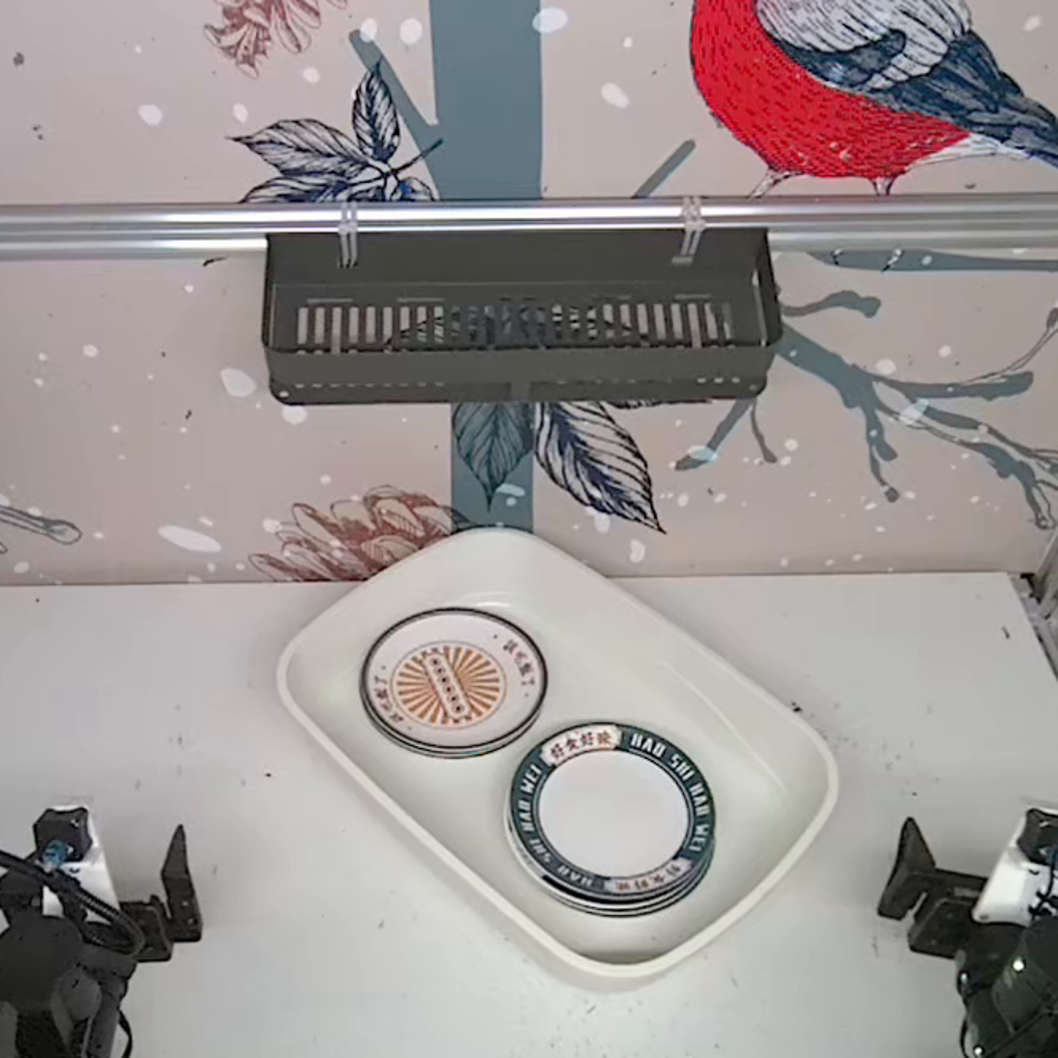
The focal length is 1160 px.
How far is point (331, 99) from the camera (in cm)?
90.1
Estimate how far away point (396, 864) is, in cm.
101.0
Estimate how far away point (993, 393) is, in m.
1.10
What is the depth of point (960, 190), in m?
0.95
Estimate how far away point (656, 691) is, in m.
1.10
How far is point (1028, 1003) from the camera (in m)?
0.71
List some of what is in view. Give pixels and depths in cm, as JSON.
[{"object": "horizontal aluminium crossbar", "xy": [260, 234], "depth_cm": 92.0}, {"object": "black hanging wire basket", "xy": [352, 317], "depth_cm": 95.7}]
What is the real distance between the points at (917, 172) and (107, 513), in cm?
81.8
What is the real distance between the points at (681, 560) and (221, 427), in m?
0.50
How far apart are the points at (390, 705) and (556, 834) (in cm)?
21.2
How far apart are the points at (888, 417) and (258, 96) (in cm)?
64.9
